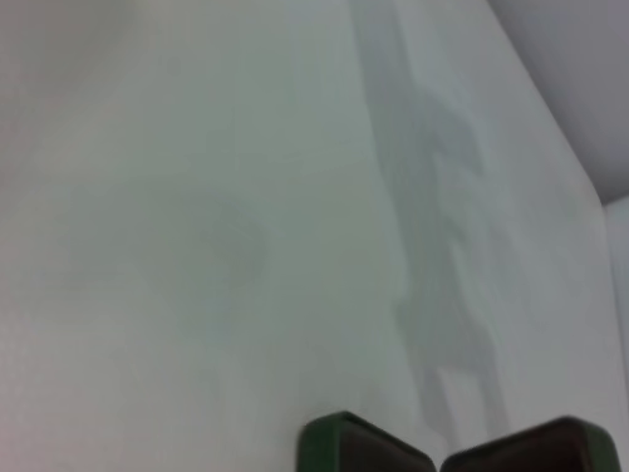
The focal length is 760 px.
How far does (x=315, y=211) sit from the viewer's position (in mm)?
265

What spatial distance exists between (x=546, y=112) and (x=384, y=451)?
421mm

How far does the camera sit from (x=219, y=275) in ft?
0.689

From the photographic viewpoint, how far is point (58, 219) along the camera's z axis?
0.170 m

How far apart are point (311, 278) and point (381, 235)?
58 millimetres

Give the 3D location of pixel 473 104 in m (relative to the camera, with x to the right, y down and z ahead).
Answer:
(0.092, -0.076, 0.447)

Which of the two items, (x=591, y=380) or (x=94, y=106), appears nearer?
(x=94, y=106)

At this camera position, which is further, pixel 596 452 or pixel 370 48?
pixel 370 48

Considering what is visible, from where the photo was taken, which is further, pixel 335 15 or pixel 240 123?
pixel 335 15

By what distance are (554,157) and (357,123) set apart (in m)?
0.286

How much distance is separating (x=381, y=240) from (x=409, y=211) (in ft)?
0.118

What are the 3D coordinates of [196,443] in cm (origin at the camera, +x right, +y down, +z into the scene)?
(-2.9, 5.0, 18.3)

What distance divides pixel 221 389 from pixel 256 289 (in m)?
0.036

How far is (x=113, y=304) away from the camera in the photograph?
175 millimetres

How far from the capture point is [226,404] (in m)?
0.196

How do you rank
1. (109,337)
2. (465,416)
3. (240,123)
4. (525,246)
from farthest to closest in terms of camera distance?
(525,246), (465,416), (240,123), (109,337)

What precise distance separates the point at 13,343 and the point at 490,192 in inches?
12.27

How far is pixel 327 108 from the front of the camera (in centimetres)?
29.8

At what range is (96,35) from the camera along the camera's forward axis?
19.9cm

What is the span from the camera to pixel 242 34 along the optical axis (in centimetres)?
26.4

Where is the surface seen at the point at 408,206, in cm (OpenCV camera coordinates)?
(4.1, -1.3, 32.9)

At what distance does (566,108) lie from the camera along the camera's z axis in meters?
0.606

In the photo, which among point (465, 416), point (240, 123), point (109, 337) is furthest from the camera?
point (465, 416)
